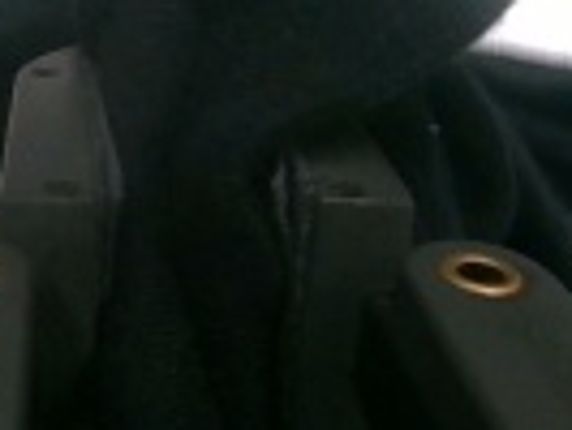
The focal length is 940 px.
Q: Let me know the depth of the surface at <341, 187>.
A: 8.0 centimetres.
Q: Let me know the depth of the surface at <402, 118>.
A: 9.3 centimetres.
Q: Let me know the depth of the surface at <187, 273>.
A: 8.6 centimetres.
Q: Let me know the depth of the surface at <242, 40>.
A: 9.2 centimetres.
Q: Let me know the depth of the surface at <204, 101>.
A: 9.0 centimetres.
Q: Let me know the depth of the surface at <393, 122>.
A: 9.2 centimetres.
